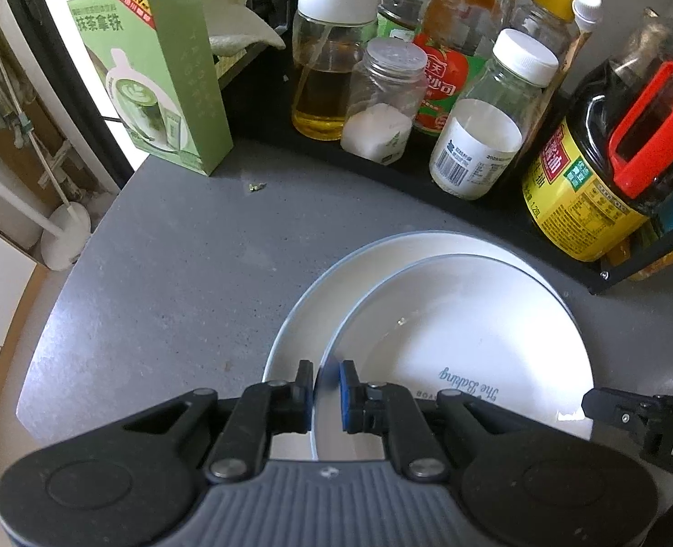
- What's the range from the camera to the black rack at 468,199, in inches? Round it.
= 10
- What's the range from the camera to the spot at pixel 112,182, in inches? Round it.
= 40
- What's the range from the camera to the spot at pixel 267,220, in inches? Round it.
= 9
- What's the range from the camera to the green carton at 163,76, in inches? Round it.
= 6
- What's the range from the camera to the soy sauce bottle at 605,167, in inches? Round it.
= 6
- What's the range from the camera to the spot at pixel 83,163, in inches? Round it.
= 37
